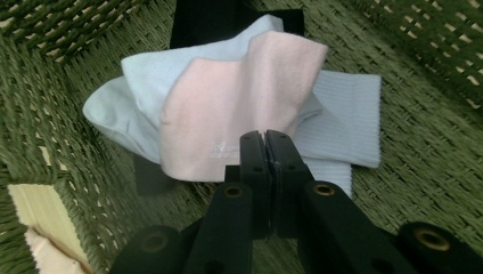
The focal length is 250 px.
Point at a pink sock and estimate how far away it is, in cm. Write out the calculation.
Position in the image: (231, 98)
Endpoints: (177, 82), (294, 129)
Apparent size = √((294 - 177)² + (129 - 82)²) = 126 px
Actual size ≈ 7.9 cm
Distance from the camera = focal length · actual size / apparent size = 250 · 7.9 / 126 = 15.7 cm
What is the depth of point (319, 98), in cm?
18.3
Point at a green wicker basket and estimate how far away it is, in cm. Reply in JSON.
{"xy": [408, 41], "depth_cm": 18.7}
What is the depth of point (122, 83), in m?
0.20
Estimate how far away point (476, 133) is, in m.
0.17
